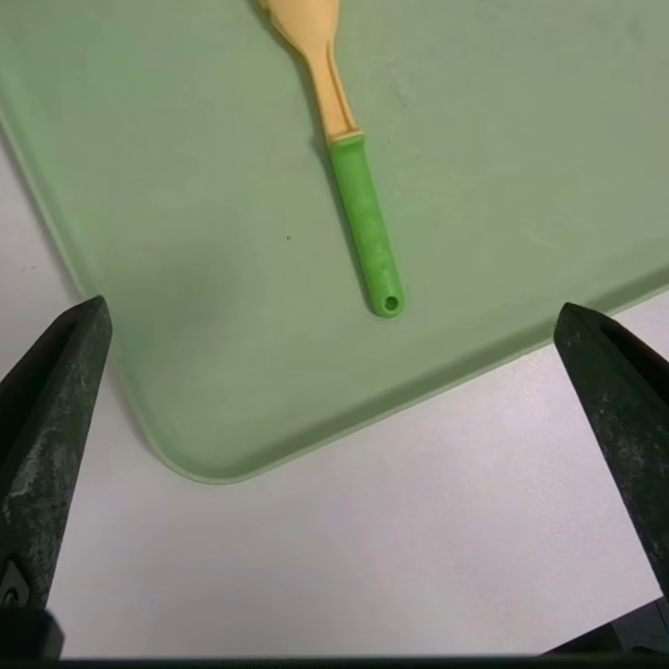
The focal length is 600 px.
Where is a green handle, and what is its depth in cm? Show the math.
Location: (347, 150)
Edge pixels: (345, 138), (390, 316)
Span in the image = sqrt((390 - 345)^2 + (316 - 138)^2) = 184 px
True span ≈ 7.8 cm
Distance = focal length * true span / span in the image = 600 * 7.8 / 184 = 25.4 cm
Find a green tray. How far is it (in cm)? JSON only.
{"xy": [615, 137], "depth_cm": 26.9}
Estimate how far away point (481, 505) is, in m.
0.275
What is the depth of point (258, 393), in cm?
26.1
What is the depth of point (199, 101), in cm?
25.1
